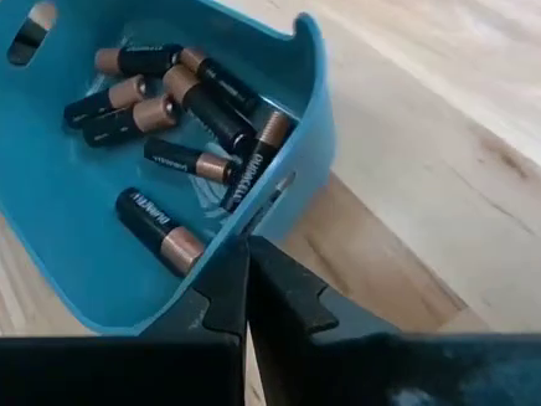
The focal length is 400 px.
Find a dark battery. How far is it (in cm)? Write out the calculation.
Location: (166, 237)
Endpoints: (144, 244), (169, 216)
Size in pixels = sqrt((169 - 144)^2 + (244 - 216)^2) = 38 px
Actual size: about 1.4 cm
Depth = focal length * actual size / size in pixels = 400 * 1.4 / 38 = 14.7 cm
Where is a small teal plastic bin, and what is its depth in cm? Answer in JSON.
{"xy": [56, 181], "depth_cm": 17.7}
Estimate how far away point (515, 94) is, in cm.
12.6
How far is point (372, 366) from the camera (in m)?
0.039
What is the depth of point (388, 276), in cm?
13.3
